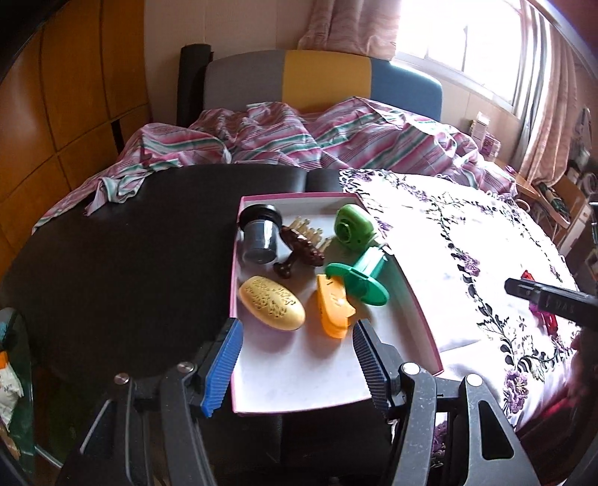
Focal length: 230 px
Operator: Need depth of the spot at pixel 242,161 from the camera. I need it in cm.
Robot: about 60.0cm
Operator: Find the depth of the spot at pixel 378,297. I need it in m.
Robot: about 0.231m
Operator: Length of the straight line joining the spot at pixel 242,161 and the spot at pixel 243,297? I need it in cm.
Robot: about 50.3cm
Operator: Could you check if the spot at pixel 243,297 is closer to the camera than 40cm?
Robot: yep
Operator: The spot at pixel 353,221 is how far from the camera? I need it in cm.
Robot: about 28.1cm
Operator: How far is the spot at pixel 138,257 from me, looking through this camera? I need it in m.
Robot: about 0.299m
